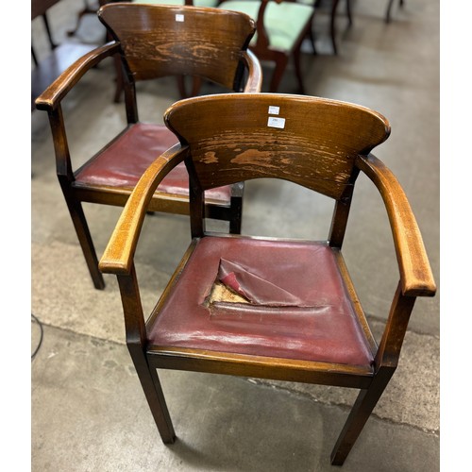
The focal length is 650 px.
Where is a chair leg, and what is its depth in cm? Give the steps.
Position in the image: (360, 416)
Edge pixels: (332, 464), (386, 369)
Apparent size = √((386 - 332)² + (464 - 369)²) = 109 px
Actual size ≈ 24.6 cm
Distance from the camera = focal length × actual size / apparent size = 650 × 24.6 / 109 = 146.7 cm
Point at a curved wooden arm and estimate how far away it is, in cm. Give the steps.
Position in the image: (401, 229)
Edge pixels: (371, 154), (426, 295)
Apparent size = √((426 - 371)² + (295 - 154)²) = 151 px
Actual size ≈ 29.8 cm
Distance from the camera = focal length × actual size / apparent size = 650 × 29.8 / 151 = 128.3 cm
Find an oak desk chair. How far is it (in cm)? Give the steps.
Position in the image: (270, 275)
Edge pixels: (276, 93), (332, 462)
Apparent size = √((332 - 276)² + (462 - 93)²) = 373 px
Actual size ≈ 83.8 cm
Distance from the camera = focal length × actual size / apparent size = 650 × 83.8 / 373 = 146.0 cm
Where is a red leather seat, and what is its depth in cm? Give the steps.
Position in the image: (265, 320)
Edge pixels: (169, 297), (356, 316)
Apparent size = √((356 - 169)² + (316 - 297)²) = 188 px
Actual size ≈ 41.8 cm
Distance from the camera = focal length × actual size / apparent size = 650 × 41.8 / 188 = 144.5 cm
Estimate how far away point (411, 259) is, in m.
1.226
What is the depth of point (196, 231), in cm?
164.0
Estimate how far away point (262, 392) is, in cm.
179.7
